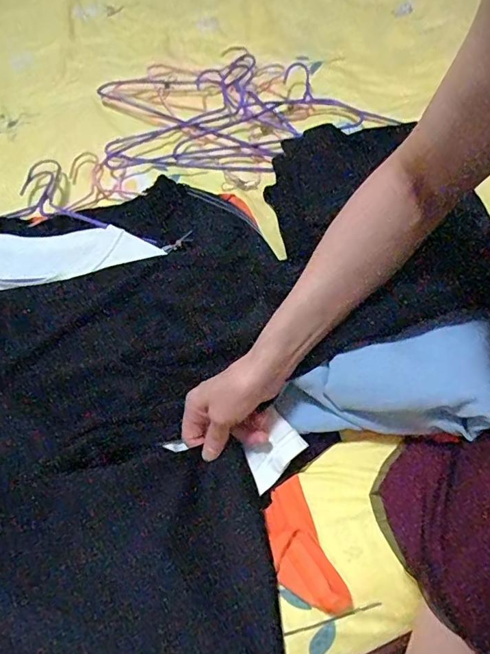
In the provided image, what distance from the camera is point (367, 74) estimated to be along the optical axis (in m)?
0.87

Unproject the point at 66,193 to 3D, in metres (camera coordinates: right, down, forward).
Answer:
(-0.271, -0.202, 0.737)

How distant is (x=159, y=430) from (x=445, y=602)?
324 millimetres

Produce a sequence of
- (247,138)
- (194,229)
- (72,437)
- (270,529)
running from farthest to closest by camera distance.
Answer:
(247,138) → (194,229) → (72,437) → (270,529)

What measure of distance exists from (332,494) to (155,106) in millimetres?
729

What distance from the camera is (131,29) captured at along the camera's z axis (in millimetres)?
1058

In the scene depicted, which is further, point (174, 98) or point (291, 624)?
point (174, 98)

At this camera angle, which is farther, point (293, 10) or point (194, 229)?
point (293, 10)

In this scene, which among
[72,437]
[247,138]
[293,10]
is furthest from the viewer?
[293,10]

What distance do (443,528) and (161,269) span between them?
0.42 metres

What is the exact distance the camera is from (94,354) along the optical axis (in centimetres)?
56.2

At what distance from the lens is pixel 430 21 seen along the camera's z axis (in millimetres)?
938

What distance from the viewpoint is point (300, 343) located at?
42.9 cm

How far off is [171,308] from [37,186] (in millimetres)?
330

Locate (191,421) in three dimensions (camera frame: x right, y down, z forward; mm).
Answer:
(-51, 90, 456)

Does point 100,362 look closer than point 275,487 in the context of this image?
No

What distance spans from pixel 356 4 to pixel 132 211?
2.409 ft

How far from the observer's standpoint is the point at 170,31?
1027 millimetres

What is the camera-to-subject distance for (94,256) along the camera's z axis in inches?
24.10

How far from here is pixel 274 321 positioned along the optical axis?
1.416 feet

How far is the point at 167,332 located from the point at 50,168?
1.185 feet

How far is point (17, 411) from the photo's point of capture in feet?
1.77

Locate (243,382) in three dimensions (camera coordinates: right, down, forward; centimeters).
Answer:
(-0.1, 4.9, 42.6)
